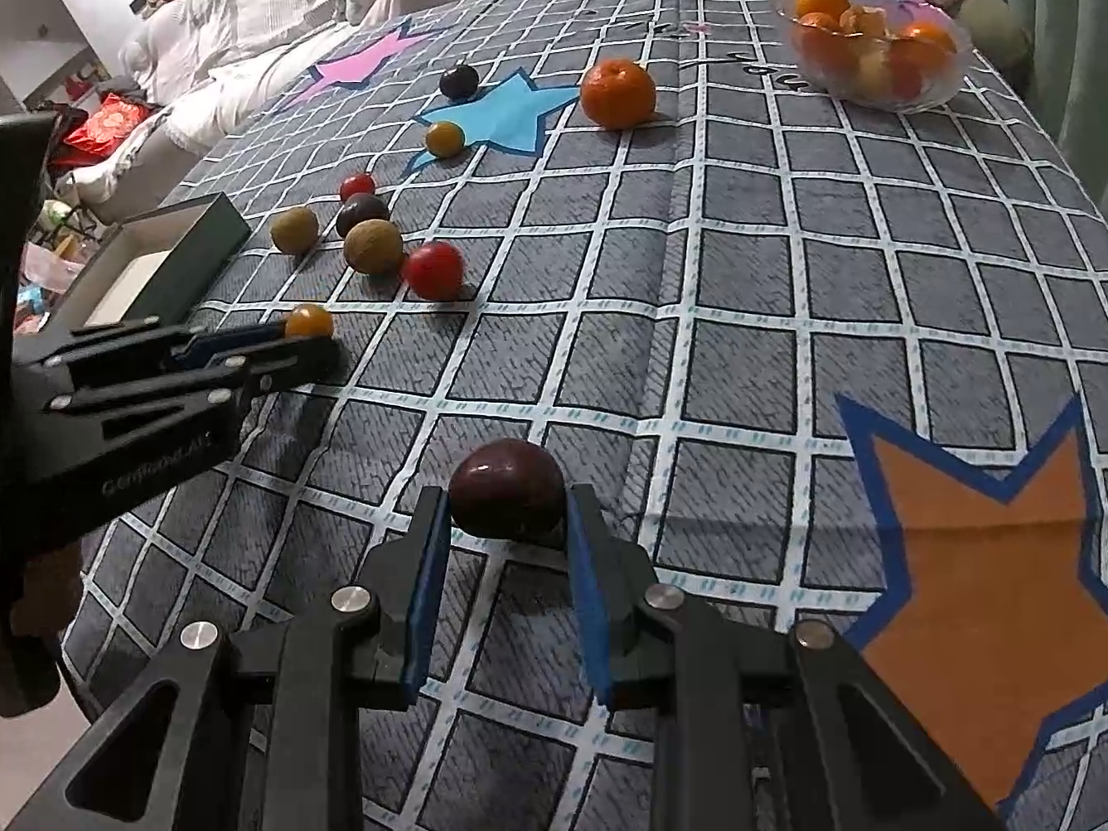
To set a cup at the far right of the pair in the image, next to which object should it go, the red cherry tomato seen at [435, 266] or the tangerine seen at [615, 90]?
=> the tangerine
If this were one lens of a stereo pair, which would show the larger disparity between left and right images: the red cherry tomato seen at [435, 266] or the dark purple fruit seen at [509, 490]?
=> the dark purple fruit
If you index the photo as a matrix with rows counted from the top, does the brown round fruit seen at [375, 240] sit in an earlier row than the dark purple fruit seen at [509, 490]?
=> yes
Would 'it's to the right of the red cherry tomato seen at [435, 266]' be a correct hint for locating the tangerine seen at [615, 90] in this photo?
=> yes
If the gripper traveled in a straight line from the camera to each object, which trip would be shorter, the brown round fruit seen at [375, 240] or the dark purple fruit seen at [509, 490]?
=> the dark purple fruit
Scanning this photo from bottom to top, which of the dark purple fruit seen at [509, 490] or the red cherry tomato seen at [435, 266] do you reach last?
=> the red cherry tomato
